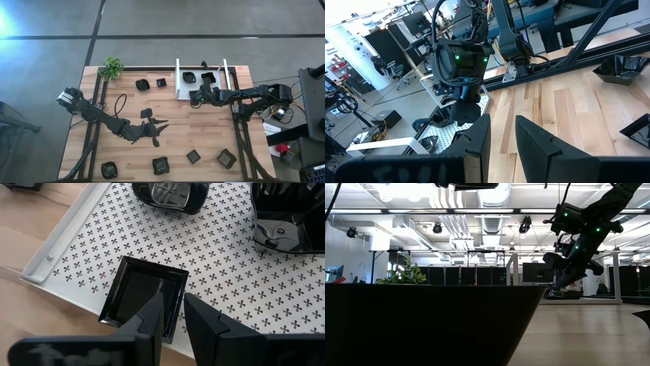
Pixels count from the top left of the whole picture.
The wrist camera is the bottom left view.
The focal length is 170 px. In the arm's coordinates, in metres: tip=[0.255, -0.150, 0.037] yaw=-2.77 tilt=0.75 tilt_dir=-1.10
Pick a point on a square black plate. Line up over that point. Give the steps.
Square black plate: pixel (137, 297)
Going straight down, the gripper lands at: (177, 308)
Error right in the picture ≈ -0.036 m
Error up in the picture ≈ 0.012 m
Picture right, in the arm's axes = (cos(yaw), sin(yaw)) = (cos(-2.77), sin(-2.77)) = (-0.932, -0.363)
Picture up, in the arm's axes = (-sin(yaw), cos(yaw)) = (0.363, -0.932)
Move = error right × picture right + error up × picture up = -0.036 × (-0.932, -0.363) + 0.012 × (0.363, -0.932) = (0.038, 0.002) m
Goal = tip + move = (0.255, -0.150) + (0.038, 0.002) = (0.293, -0.148) m
Distance to move = √(0.038² + 0.002²) = 0.038 m
Lined up before moving (within 0.02 m)? 0.038 ≥ 0.02, so no
